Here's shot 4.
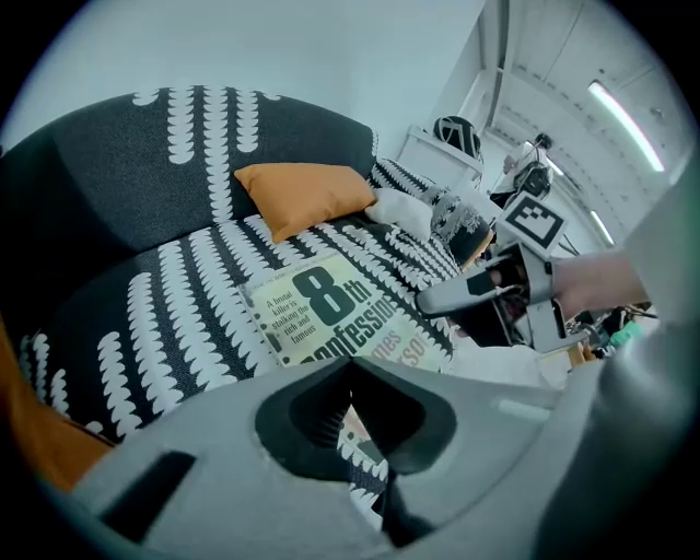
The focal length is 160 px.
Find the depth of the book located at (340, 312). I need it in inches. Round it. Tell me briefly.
8 inches from the camera.
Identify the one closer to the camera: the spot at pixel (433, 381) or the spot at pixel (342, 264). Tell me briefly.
The closer one is the spot at pixel (433, 381).
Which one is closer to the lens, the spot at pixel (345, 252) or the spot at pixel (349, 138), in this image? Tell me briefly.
the spot at pixel (345, 252)
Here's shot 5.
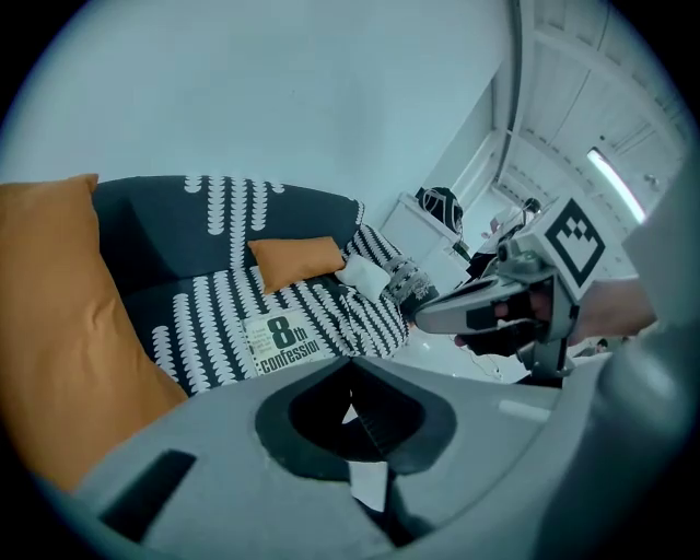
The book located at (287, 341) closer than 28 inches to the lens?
Yes.
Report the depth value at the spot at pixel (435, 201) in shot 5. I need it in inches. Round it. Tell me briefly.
Looks like 43 inches.
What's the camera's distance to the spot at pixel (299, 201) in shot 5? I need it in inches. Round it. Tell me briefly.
Around 22 inches.
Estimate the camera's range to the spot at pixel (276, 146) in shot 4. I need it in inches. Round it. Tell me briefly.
12 inches.
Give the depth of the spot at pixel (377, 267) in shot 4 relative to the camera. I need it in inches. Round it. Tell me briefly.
Approximately 14 inches.
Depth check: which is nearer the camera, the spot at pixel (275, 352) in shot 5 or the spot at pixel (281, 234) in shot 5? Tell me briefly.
Closer: the spot at pixel (275, 352) in shot 5
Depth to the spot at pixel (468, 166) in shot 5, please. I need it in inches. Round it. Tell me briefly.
I'd say 80 inches.
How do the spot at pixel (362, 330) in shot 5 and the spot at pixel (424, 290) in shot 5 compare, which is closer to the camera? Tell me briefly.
The spot at pixel (362, 330) in shot 5 is closest.
